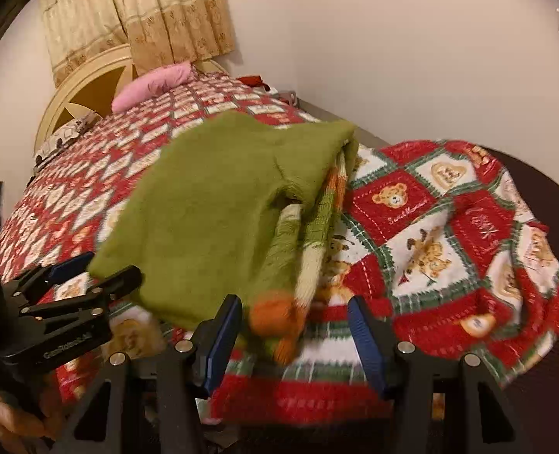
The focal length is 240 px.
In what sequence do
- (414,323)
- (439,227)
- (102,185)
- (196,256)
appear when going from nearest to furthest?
(414,323)
(196,256)
(439,227)
(102,185)

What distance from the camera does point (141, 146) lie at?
0.47 m

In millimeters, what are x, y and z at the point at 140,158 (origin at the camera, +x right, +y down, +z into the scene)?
(-286, -143, 414)

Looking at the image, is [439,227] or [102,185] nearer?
[439,227]

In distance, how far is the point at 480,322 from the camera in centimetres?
8.9

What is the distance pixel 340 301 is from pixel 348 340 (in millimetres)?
26

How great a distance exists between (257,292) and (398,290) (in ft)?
0.34

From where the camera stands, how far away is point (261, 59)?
5.405 feet

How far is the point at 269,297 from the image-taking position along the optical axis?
0.11 m

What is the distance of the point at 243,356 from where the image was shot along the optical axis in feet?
0.41

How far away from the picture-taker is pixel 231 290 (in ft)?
0.42

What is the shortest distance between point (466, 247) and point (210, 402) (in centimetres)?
23.2

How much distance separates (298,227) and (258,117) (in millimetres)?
397

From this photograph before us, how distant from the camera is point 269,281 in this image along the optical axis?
0.383 feet

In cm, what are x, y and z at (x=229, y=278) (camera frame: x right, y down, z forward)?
(-2.9, 2.9, 13.1)

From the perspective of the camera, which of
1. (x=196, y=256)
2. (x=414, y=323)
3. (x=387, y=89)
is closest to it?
(x=414, y=323)

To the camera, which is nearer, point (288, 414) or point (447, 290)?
point (288, 414)

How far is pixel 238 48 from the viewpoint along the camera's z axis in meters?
1.52

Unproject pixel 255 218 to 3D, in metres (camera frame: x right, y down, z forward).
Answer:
(-0.015, -0.005, 0.146)

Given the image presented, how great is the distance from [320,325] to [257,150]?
0.17m

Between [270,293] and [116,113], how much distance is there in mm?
1521

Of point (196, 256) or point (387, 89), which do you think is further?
point (387, 89)

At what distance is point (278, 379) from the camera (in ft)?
0.35
